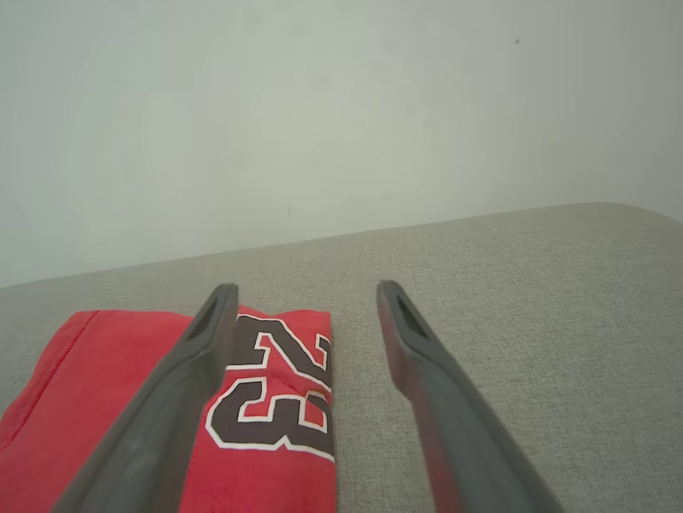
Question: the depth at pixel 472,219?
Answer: 18.6 in

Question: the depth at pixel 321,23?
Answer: 21.0 in

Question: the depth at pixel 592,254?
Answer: 13.3 in

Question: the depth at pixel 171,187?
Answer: 25.1 in

